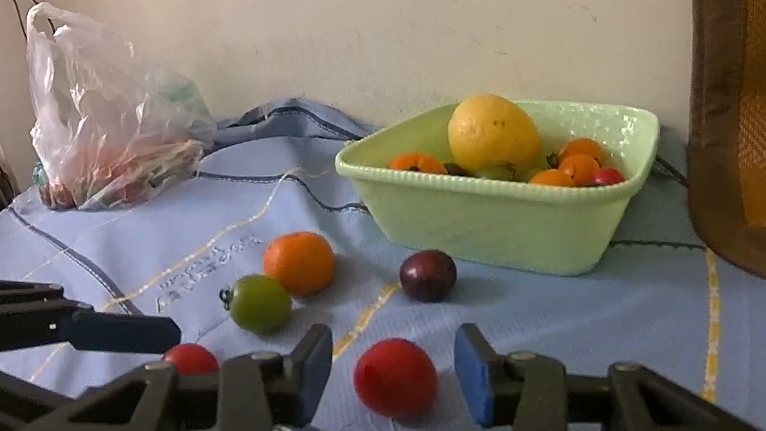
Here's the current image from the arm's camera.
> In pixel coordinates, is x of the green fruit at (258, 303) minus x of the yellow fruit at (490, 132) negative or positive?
Negative
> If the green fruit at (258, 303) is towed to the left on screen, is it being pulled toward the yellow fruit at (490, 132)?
No
